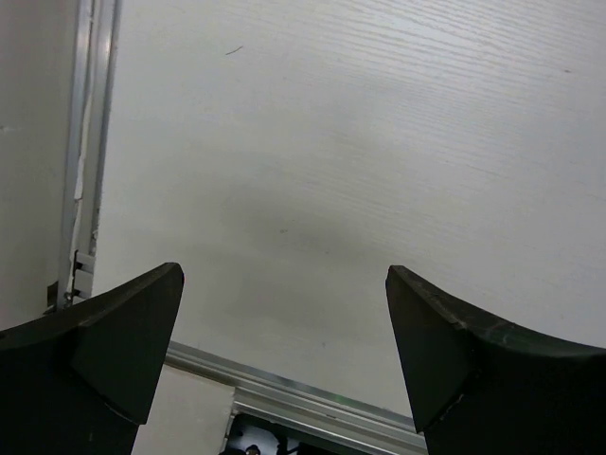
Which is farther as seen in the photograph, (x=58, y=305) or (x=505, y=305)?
(x=58, y=305)

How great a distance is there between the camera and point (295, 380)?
335 millimetres

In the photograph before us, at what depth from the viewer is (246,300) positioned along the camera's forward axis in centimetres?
31.7

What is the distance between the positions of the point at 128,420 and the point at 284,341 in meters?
0.226

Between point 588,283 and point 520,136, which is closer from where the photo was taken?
point 520,136

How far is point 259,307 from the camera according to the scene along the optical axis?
0.318 metres

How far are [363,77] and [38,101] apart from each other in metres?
0.260

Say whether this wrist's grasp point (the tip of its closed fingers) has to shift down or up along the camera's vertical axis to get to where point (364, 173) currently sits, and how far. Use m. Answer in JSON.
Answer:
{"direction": "up", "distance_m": 0.059}

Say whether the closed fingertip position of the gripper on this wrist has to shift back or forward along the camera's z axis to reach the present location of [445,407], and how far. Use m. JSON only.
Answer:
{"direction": "back", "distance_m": 0.059}

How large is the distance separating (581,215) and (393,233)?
0.130m

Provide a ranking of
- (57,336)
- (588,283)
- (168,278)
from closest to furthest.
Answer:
(57,336), (168,278), (588,283)

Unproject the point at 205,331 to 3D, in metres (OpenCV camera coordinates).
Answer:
(-0.081, 0.090, 0.333)

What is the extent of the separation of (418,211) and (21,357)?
0.834 ft

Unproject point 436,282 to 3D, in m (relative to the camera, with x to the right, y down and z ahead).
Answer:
(0.110, 0.040, 0.289)

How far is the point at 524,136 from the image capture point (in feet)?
0.819

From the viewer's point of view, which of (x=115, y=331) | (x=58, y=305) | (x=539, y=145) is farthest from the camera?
(x=58, y=305)

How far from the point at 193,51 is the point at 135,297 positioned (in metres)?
0.216

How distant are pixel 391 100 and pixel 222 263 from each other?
18.2 cm

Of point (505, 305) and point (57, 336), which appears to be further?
point (505, 305)

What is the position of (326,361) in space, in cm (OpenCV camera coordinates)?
(2.7, 11.4, 32.4)

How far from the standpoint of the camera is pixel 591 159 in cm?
24.8

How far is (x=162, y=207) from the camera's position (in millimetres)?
304

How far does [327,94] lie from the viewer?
260 mm

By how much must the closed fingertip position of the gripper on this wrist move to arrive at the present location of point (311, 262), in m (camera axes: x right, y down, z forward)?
(0.018, 0.008, 0.149)

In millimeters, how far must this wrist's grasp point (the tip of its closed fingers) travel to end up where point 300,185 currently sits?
142

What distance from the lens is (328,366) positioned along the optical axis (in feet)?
1.068

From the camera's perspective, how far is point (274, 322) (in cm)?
32.0
